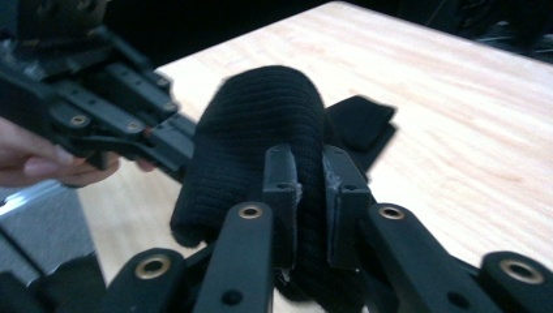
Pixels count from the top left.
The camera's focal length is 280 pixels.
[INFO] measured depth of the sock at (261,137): 11 cm
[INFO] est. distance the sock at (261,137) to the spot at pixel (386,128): 25 cm
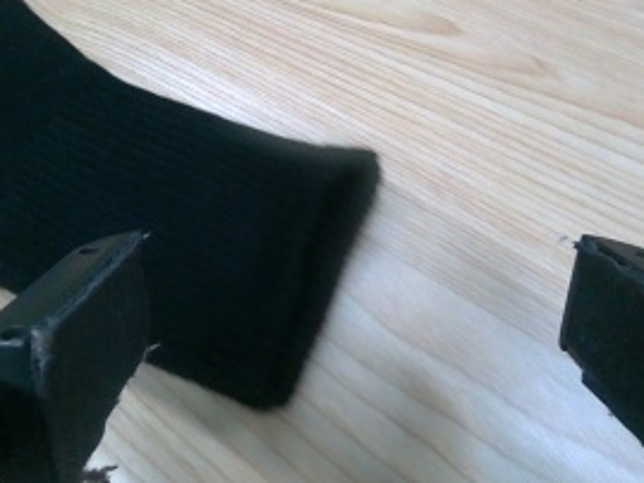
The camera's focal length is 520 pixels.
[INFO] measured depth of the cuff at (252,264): 13 cm
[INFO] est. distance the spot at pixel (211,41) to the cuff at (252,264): 10 cm
